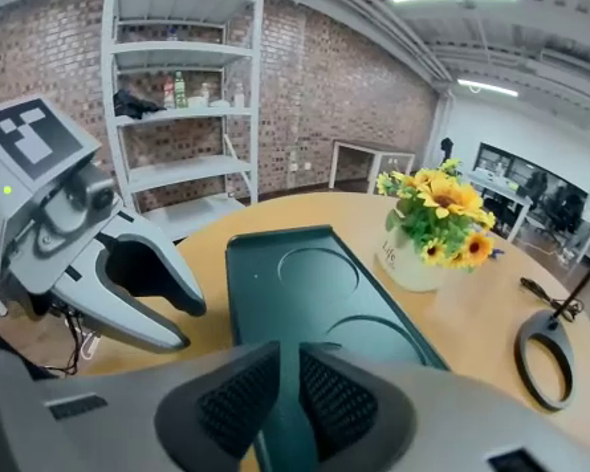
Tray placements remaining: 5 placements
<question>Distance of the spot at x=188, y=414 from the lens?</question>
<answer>approx. 40 mm</answer>
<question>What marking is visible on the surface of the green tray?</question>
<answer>Circular outlines</answer>
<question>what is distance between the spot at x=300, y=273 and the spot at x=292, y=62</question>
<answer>approx. 2634 mm</answer>
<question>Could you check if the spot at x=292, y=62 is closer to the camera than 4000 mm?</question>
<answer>yes</answer>
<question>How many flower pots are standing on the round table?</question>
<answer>One</answer>
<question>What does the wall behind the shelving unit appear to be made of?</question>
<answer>Brick</answer>
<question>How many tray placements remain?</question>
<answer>There are 5 tray placements remaining.</answer>
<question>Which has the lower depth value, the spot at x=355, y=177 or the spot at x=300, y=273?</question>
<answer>the spot at x=300, y=273</answer>
